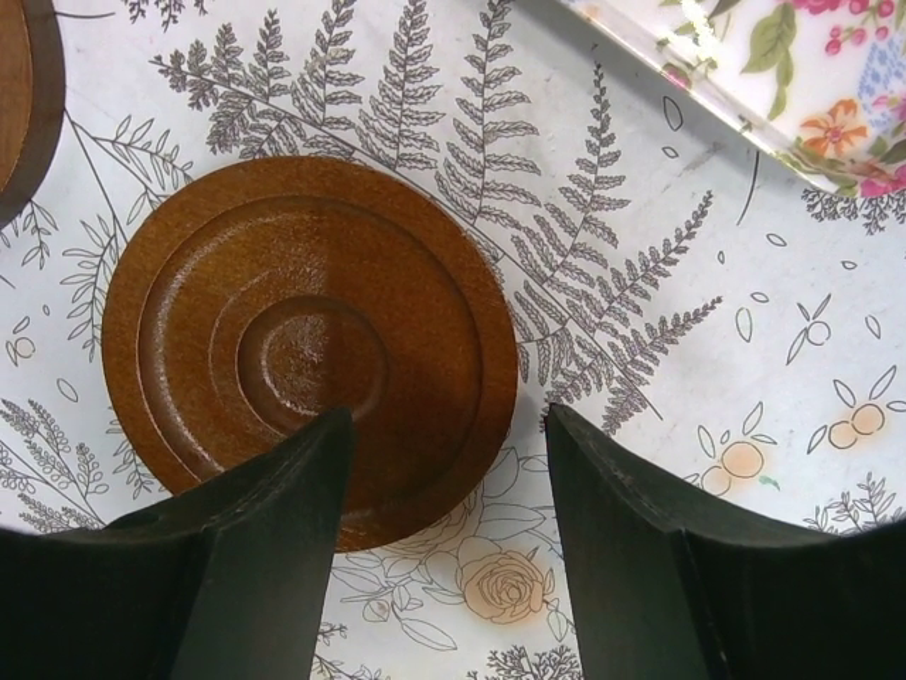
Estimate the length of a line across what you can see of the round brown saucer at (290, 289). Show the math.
Actual size ≈ 10.8 cm
Opposite edges: (114, 275), (512, 414)
Apparent size = sqrt((512 - 114)^2 + (414 - 275)^2) = 422 px
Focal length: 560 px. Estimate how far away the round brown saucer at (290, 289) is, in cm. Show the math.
Depth = focal length * actual size / apparent size = 560 * 10.8 / 422 = 14.3 cm
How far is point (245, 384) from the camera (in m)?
0.150
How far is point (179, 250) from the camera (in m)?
0.138
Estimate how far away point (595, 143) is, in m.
0.141
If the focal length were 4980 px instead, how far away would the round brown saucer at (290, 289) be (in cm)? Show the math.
Depth = focal length * actual size / apparent size = 4980 * 10.8 / 422 = 127.5 cm
